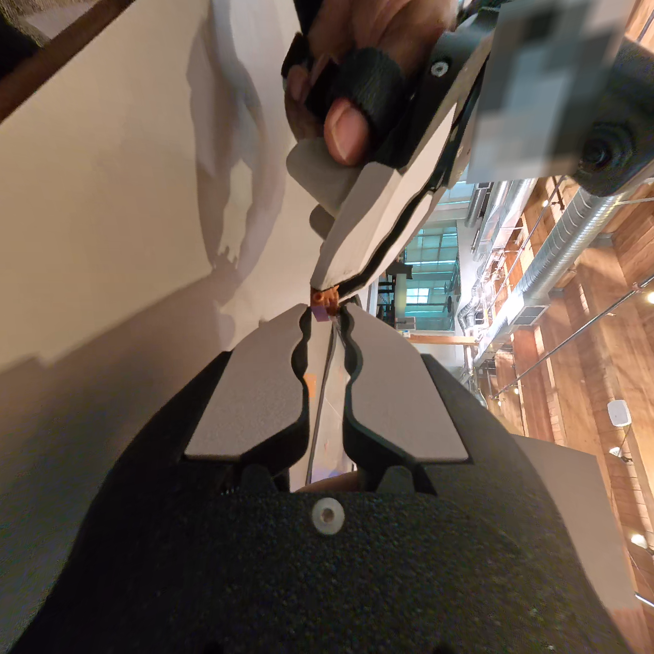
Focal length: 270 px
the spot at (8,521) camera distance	6.8 centimetres.
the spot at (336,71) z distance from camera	13.3 centimetres.
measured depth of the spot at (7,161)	6.7 centimetres.
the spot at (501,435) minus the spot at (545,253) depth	-338.2 centimetres.
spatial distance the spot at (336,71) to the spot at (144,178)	10.4 centimetres.
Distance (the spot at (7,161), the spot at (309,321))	9.6 centimetres.
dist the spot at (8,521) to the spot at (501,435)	12.5 centimetres.
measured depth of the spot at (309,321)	11.9 centimetres.
